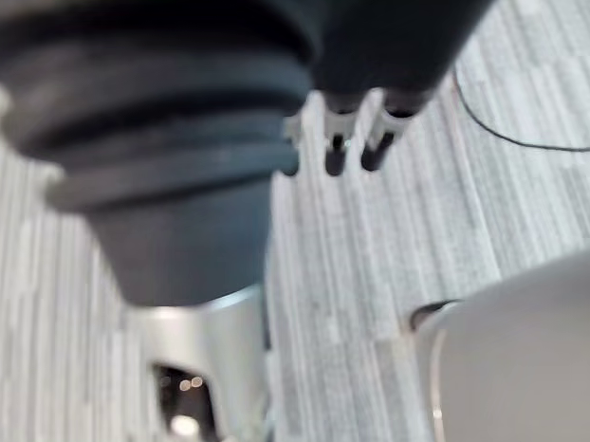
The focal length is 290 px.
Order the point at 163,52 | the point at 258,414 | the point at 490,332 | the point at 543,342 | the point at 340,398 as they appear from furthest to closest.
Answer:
1. the point at 340,398
2. the point at 490,332
3. the point at 543,342
4. the point at 258,414
5. the point at 163,52

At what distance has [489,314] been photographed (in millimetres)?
172

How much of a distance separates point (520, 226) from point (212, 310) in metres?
0.680

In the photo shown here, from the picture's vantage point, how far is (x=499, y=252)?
1.820 ft

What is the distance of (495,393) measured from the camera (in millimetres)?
150

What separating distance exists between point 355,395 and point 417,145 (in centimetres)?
52.3

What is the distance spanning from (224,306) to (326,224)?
563 mm

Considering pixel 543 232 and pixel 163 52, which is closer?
pixel 163 52

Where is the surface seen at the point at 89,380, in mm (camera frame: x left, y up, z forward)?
(451, -351, 601)

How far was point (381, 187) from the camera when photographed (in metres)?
0.616

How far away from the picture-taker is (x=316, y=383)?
541 mm

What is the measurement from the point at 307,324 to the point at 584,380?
49.1 cm

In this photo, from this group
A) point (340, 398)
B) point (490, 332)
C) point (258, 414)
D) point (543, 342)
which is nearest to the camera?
point (258, 414)

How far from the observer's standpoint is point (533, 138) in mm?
603

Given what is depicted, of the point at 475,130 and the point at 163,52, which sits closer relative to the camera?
the point at 163,52

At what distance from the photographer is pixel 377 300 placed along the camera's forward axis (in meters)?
0.562

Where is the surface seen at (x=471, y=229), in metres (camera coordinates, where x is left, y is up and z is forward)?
(-0.349, -0.017, 0.572)

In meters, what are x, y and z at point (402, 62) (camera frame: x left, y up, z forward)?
(-0.028, 0.041, 0.077)

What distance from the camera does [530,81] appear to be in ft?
2.078

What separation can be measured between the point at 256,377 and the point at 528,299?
160 millimetres

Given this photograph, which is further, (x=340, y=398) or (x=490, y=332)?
(x=340, y=398)

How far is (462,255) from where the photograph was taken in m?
0.561

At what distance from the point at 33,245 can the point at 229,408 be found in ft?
2.987
